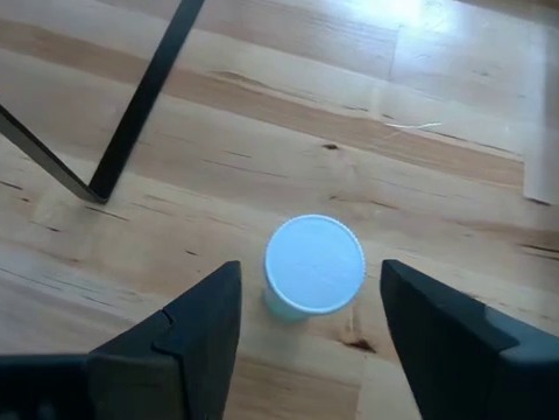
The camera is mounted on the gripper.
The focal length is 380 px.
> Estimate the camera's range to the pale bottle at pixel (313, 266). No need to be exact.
Around 10 centimetres.
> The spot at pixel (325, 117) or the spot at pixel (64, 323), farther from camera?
The spot at pixel (325, 117).
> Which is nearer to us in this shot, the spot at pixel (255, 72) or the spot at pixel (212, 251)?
The spot at pixel (212, 251).
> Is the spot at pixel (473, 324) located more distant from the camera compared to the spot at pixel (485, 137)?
Nope.
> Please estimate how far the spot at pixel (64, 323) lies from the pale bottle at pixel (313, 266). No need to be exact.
Around 11 centimetres.
